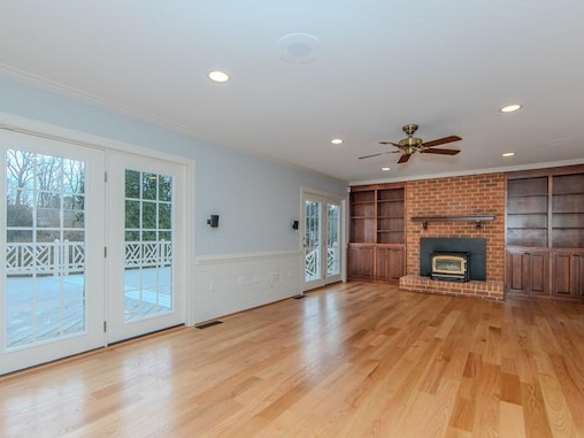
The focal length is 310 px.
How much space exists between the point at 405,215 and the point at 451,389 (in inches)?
188

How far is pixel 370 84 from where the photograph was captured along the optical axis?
8.54 feet

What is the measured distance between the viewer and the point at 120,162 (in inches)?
131

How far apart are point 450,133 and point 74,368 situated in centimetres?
461

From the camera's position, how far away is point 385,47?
208 centimetres

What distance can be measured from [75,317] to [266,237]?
2.72 metres

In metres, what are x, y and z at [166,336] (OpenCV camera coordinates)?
(-1.40, 1.32, 3.54)

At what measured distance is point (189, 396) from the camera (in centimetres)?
226

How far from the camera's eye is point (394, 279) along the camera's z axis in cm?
673

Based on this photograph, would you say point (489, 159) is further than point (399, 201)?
No

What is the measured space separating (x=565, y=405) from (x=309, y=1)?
3025 millimetres

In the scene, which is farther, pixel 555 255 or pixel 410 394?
pixel 555 255

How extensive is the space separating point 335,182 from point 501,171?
321 cm

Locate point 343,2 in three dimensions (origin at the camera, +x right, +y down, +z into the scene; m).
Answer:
(0.28, -1.17, 1.70)

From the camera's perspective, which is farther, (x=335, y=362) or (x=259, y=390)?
(x=335, y=362)

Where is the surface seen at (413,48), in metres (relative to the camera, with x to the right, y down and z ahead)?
(0.82, -1.14, 2.08)

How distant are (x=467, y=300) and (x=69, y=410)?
549 cm

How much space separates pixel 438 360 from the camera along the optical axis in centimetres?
279

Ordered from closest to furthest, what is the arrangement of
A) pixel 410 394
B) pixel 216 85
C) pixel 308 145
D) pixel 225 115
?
pixel 410 394
pixel 216 85
pixel 225 115
pixel 308 145

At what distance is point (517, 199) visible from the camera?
5.57 metres

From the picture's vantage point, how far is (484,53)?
6.87 feet

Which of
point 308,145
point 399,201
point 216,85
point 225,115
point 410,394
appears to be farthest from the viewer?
point 399,201

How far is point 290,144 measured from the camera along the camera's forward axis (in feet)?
14.5
